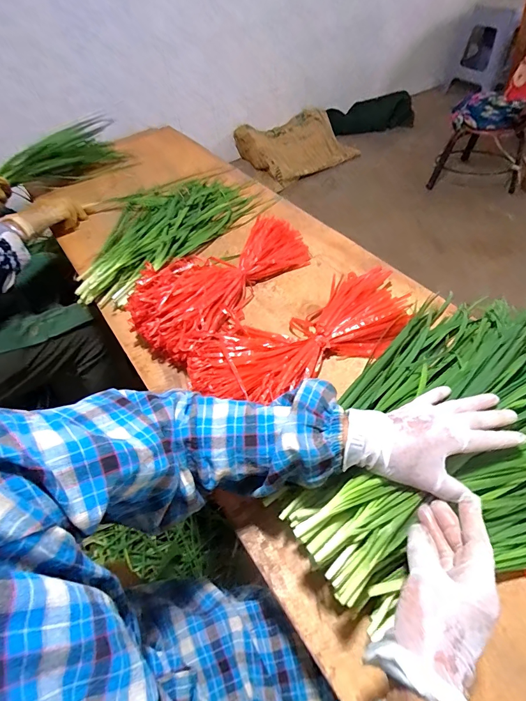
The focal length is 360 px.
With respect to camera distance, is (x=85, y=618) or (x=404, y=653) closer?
(x=85, y=618)

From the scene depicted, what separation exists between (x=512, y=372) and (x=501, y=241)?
132.8cm

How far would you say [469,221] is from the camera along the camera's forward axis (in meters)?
1.56

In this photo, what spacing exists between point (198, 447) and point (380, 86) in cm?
269.4

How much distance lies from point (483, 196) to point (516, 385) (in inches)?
63.22

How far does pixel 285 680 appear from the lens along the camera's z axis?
1.355 ft

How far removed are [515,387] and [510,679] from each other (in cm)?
26.5

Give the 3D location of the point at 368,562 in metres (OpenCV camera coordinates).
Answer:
(0.088, 0.177, 0.303)

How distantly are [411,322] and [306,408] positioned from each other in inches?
11.22

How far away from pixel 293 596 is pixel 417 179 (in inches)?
74.27

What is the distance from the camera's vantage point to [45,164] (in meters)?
0.83

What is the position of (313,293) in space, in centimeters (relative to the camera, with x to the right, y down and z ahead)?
(8.6, -9.7, 61.8)

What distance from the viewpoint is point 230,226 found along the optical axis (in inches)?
29.65

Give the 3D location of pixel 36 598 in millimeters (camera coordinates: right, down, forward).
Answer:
(-118, 129, 189)

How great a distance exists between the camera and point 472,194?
5.464 ft

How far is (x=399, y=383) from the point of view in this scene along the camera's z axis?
459 mm

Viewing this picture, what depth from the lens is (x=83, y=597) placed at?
0.22 meters

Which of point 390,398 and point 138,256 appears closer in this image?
point 390,398

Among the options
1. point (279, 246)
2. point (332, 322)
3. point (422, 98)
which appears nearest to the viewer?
point (332, 322)

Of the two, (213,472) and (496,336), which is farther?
(496,336)

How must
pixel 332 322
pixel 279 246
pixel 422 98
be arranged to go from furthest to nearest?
pixel 422 98 > pixel 279 246 > pixel 332 322

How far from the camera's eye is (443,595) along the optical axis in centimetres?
25.0

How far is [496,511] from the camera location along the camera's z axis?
1.187 feet
